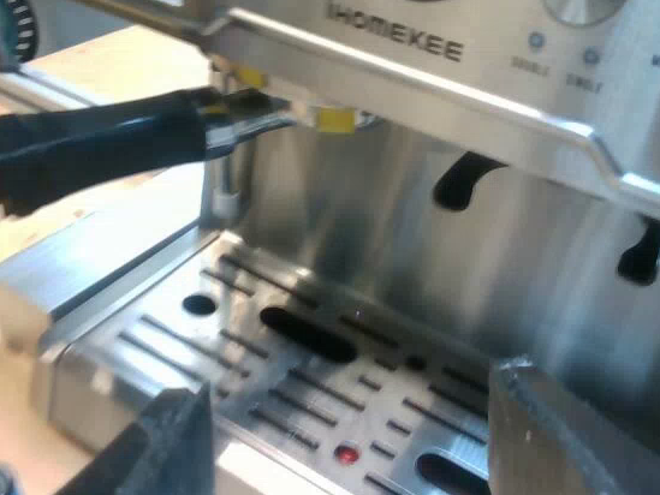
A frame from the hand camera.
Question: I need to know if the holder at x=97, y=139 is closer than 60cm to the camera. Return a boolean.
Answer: true

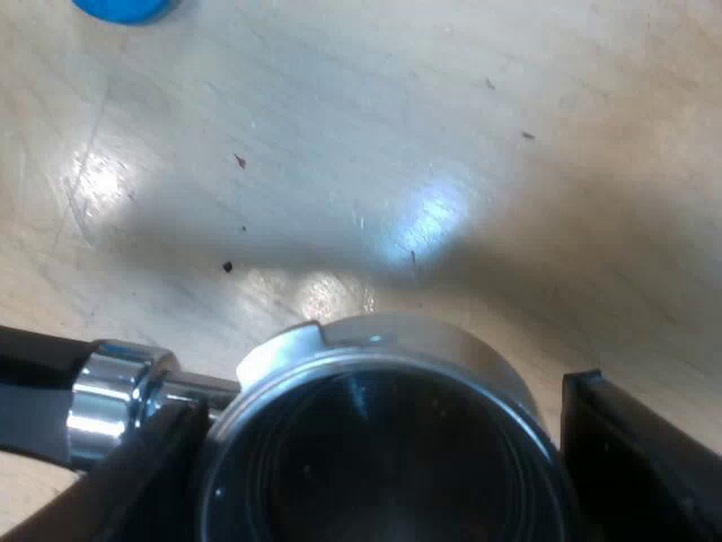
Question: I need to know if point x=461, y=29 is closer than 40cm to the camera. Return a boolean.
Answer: true

